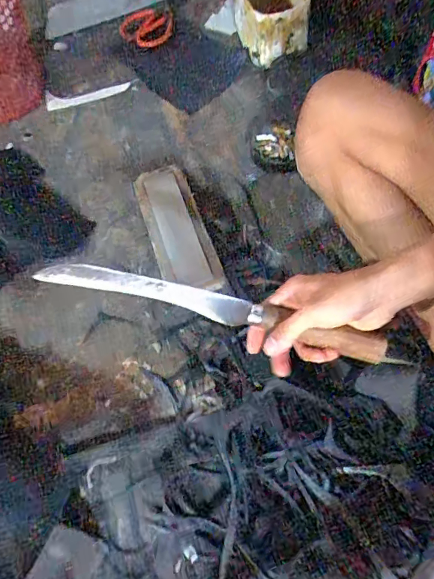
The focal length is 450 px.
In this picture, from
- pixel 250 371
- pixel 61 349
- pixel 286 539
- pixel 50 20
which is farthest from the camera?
pixel 50 20

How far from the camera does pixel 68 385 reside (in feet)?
2.155

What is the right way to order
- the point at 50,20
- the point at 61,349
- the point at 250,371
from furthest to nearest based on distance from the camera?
the point at 50,20 > the point at 61,349 > the point at 250,371

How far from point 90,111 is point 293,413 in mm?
688

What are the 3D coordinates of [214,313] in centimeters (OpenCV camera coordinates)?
(-0.2, 2.4, 45.7)

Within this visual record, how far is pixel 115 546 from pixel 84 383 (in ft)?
0.700

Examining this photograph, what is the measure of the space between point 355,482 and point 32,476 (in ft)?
1.326

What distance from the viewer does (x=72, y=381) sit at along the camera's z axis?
0.659m

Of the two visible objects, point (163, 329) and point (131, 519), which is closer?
point (131, 519)

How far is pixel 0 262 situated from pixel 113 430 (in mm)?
310

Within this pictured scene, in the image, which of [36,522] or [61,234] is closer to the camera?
[36,522]

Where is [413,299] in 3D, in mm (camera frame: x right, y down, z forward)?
(187, 9, 432)

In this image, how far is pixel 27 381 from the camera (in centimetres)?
65.2

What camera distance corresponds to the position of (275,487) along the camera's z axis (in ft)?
1.792

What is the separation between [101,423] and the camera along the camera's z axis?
0.633 m

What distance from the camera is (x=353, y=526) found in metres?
0.511

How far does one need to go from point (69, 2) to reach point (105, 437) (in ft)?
2.571

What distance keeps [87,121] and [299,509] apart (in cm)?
78.4

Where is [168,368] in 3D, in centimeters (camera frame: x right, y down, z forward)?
(-7.0, 11.2, 65.0)

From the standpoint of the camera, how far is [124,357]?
66.6 cm

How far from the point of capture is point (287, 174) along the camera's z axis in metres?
0.737

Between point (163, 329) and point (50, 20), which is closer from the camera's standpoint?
point (163, 329)

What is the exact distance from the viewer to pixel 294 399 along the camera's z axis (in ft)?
1.890
